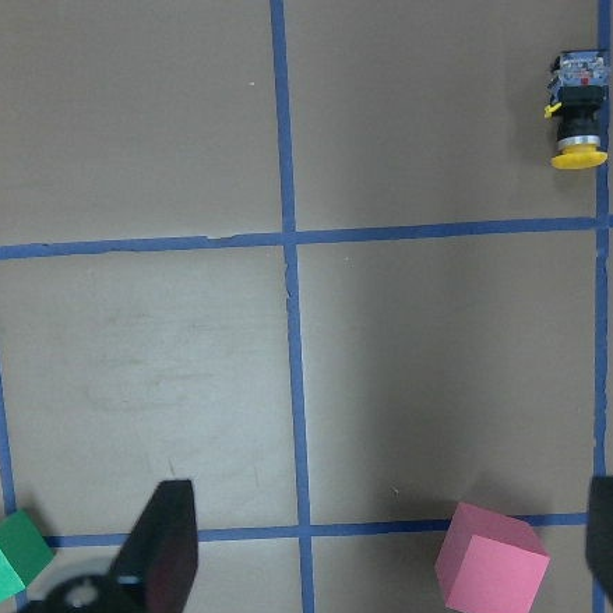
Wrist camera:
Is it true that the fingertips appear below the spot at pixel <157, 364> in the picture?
yes

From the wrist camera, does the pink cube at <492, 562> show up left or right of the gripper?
right

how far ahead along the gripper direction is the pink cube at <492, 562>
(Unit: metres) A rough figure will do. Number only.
0.28

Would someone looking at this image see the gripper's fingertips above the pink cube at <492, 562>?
yes

